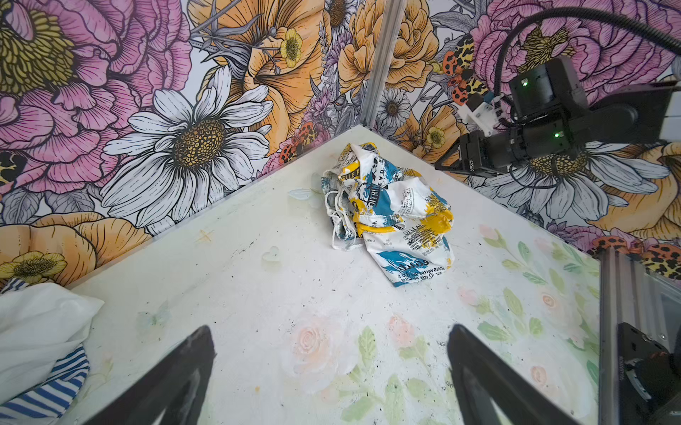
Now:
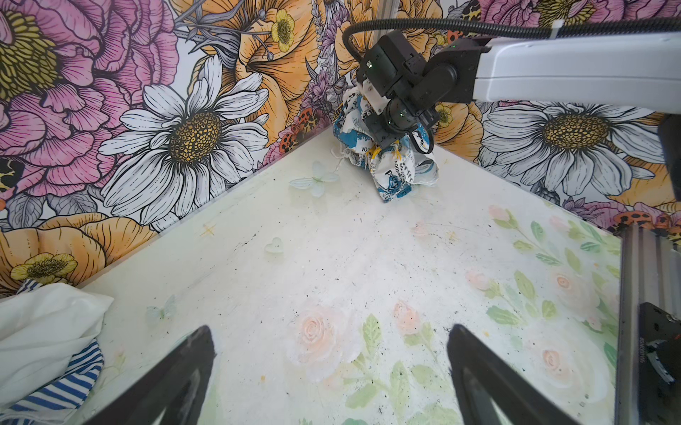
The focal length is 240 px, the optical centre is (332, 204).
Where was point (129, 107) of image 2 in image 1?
[138, 110]
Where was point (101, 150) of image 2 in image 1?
[106, 149]
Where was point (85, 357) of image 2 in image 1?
[70, 363]
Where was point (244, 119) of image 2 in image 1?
[247, 128]
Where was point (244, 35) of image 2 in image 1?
[254, 49]
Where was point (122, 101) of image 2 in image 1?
[132, 103]
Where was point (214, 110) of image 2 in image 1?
[220, 118]
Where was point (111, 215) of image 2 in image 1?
[107, 215]
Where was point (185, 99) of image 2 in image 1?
[193, 105]
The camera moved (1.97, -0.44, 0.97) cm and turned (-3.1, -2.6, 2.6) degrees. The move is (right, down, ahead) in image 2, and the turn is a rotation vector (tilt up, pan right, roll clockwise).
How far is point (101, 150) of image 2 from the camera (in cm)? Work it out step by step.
In image 1: (106, 149)
Lens distortion: small
Without the rotation = (106, 149) rotated by (3.1, 2.6, -2.6) degrees = (121, 148)
Disparity in x = 121 - 101 = 20 px
Pixels from centre = 121 - 332 = -211 px
Depth = (focal length × move right - pixels from centre × move ahead) / disparity = (240 × 1.97 - (-211) × 0.97) / 20 = (472.8 - (-204.67)) / 20 = 677.47 / 20 = 33.9 cm
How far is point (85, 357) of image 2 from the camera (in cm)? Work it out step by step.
In image 1: (70, 363)
Lens distortion: small, but non-square pixels can throw off triangulation
Depth by eye ≈ 32.4 cm
